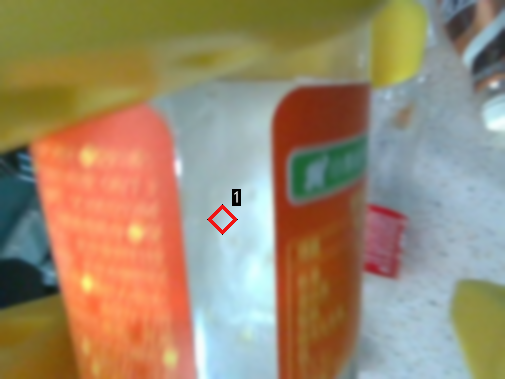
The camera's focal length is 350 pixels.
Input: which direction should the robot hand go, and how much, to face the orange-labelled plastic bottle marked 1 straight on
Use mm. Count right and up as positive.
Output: -9, 47
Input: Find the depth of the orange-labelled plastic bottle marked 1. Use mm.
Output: 44
